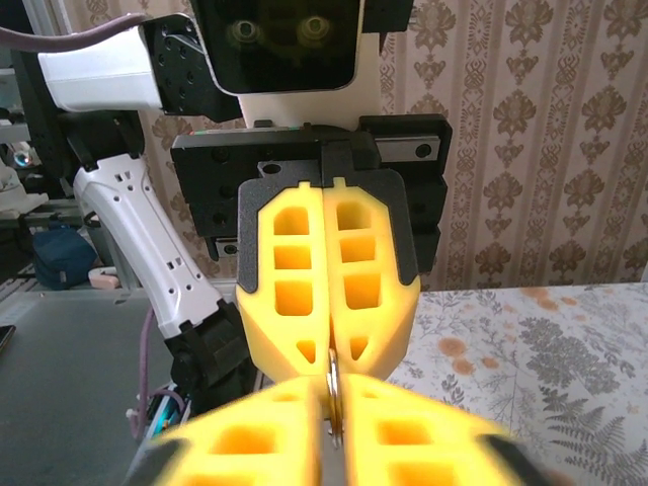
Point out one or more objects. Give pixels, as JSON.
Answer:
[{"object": "keyring", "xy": [331, 377]}]

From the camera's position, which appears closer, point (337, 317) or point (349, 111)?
point (337, 317)

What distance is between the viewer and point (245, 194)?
122 mm

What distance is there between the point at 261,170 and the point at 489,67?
0.603 meters

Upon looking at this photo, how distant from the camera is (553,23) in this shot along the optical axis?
579mm

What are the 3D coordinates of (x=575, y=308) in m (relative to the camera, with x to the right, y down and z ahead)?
(0.406, 0.107, 0.639)

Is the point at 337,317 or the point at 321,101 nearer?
the point at 337,317

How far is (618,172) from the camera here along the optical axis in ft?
2.230

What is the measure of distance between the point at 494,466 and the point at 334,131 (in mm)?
126

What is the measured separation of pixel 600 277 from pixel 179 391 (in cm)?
79.6

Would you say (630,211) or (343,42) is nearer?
(343,42)

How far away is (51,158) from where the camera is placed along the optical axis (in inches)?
15.01

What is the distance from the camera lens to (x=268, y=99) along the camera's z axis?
14.4 centimetres

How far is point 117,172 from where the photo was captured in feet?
1.309

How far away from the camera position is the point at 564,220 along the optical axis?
2.370 ft

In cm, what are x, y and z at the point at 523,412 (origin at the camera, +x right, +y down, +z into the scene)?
(23.7, 20.4, 47.1)

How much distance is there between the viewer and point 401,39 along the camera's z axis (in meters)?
0.593

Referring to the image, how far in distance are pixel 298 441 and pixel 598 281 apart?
903 millimetres
